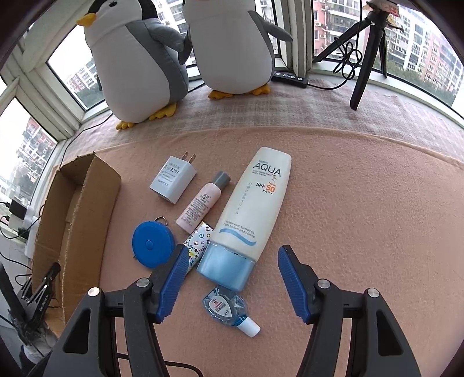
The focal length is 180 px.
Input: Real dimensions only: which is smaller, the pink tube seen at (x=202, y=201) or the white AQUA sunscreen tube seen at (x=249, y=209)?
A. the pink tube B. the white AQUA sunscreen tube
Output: A
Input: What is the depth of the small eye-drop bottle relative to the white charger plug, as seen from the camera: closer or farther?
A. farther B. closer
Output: B
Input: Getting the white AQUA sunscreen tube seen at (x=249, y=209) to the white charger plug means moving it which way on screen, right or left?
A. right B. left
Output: B
